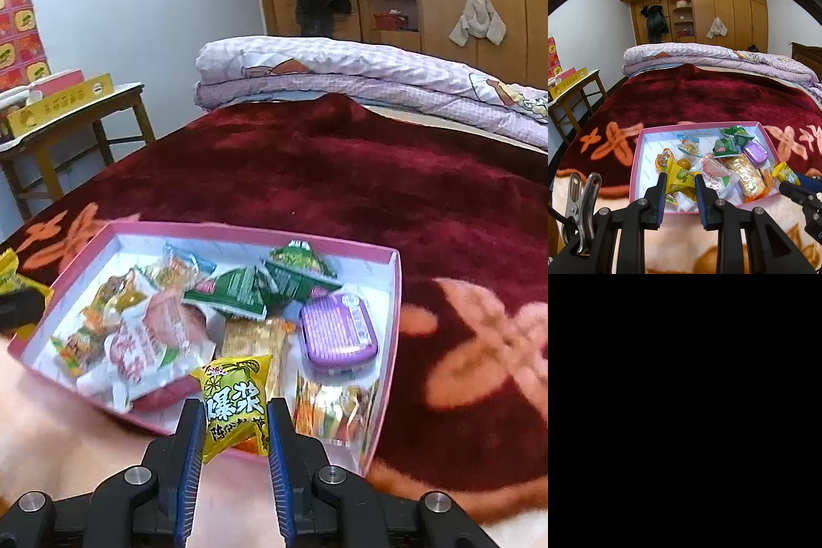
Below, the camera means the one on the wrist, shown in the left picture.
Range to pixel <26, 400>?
21.9 cm
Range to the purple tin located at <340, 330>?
22.1 cm
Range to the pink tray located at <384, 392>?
17.3 cm
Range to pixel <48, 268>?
34.6 cm
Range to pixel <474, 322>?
23.8 cm
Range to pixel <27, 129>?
89.3 cm
